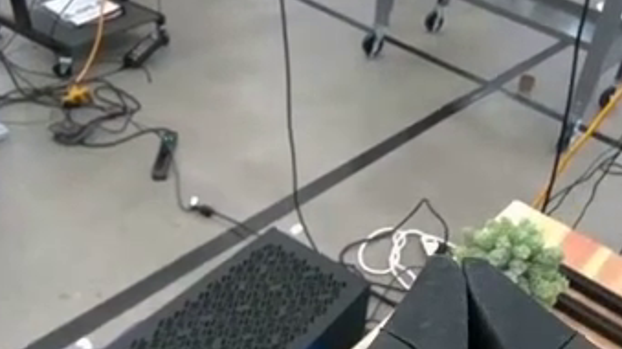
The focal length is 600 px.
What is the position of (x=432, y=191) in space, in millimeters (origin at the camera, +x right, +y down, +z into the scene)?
(478, 68, 2291)

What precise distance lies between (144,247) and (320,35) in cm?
183.0

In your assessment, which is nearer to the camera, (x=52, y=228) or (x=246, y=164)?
(x=52, y=228)

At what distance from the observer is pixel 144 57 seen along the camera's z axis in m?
2.964

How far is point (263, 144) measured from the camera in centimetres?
250.5

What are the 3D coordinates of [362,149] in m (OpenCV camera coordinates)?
(0.223, -0.103, 2.496)

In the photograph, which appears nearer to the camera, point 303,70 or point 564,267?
point 564,267

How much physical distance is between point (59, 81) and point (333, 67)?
1.241 metres

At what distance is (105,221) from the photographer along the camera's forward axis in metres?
2.094

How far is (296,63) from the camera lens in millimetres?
3104

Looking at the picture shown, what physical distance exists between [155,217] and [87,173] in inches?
14.19

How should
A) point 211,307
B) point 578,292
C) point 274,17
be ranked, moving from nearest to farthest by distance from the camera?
point 578,292 < point 211,307 < point 274,17

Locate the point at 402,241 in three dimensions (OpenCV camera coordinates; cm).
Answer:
(31.7, 22.9, 200.7)

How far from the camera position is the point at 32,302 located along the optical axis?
1.802 metres

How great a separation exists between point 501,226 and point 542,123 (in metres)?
2.236

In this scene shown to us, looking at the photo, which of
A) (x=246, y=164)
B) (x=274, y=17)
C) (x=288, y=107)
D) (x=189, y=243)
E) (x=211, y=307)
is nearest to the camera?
(x=211, y=307)

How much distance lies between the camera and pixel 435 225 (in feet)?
6.959

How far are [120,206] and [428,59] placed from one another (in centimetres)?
185.6

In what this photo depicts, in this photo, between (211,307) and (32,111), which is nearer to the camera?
(211,307)

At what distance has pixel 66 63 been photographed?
2.824 metres

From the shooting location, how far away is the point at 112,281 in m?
1.874

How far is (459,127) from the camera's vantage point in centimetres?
270.2

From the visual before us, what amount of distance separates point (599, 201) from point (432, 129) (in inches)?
31.53
